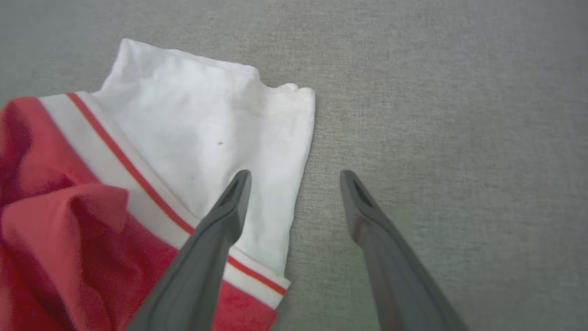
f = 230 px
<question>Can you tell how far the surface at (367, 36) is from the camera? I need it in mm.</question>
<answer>174</answer>
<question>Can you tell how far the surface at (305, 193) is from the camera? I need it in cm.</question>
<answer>14.1</answer>
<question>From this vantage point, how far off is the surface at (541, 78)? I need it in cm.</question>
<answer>14.9</answer>
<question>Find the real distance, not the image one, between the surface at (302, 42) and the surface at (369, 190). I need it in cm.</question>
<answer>12.6</answer>
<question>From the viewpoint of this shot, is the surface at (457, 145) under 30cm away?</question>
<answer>Yes.</answer>
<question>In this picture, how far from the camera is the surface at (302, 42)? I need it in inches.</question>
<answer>7.0</answer>
